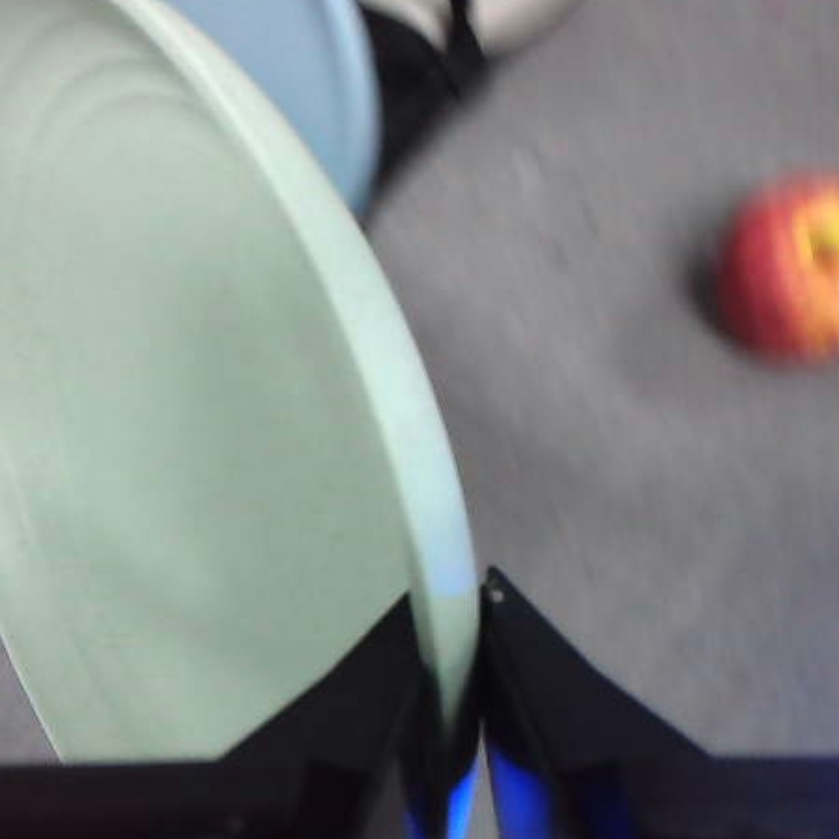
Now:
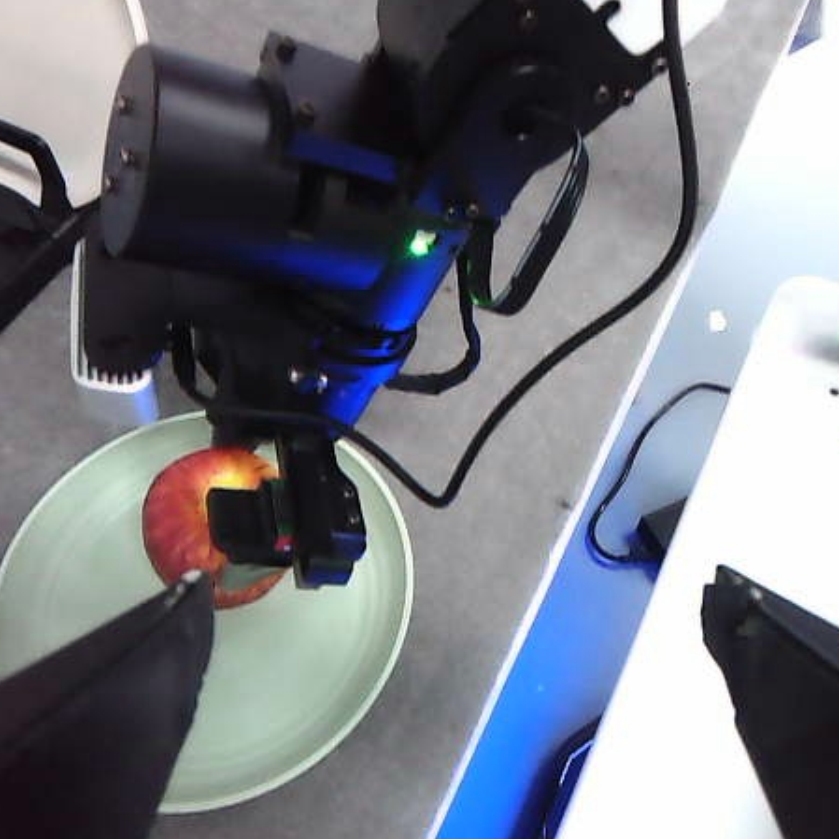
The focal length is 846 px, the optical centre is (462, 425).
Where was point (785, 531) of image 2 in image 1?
out of view
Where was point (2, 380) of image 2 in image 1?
[392, 248]
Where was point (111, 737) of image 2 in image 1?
on the gripper
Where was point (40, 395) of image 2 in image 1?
[433, 270]
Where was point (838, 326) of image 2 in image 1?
out of view
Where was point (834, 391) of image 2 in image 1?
out of view
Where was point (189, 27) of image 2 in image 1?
out of view
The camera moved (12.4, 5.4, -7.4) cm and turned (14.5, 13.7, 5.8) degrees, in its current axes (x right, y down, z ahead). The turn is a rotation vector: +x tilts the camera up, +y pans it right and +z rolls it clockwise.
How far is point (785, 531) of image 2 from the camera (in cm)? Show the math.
In image 1: out of view, so can't triangulate
Estimated depth ≈ 44.2 cm
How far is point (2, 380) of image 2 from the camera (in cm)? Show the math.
In image 1: (392, 248)
Lens distortion: small
With the camera's turn undone = (392, 248) rotated by (-14.5, -13.7, -5.8) degrees = (175, 481)
Disparity in x = 175 - 2 = 173 px
Pixels from centre = 175 - 462 = -287 px
Depth = (focal length * move right - pixels from centre * move ahead) / disparity = (846 * 12.4 - (-287) * (-7.4)) / 173 = (10490.4 - 2123.8) / 173 = 8366.6 / 173 = 48.4 cm
